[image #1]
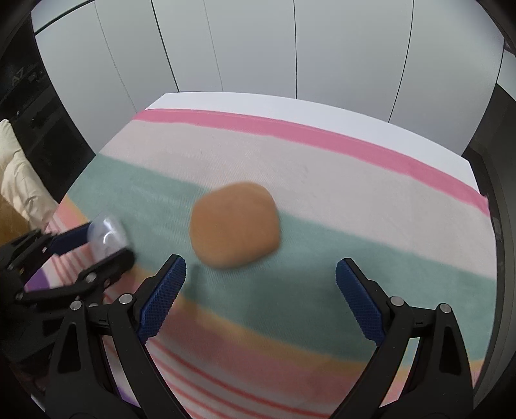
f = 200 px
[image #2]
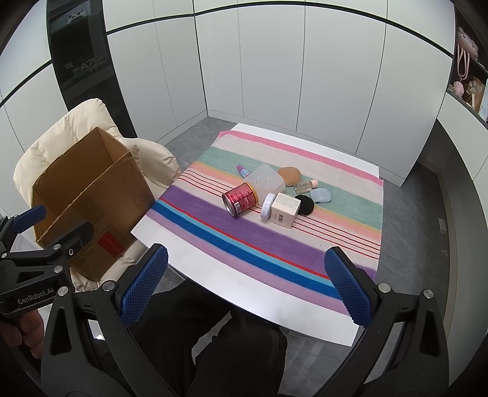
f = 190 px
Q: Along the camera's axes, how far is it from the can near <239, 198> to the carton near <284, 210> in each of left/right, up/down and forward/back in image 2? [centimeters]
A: 8.8 centimetres right, 2.2 centimetres down, 2.7 centimetres back
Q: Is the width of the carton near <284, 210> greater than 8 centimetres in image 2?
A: No
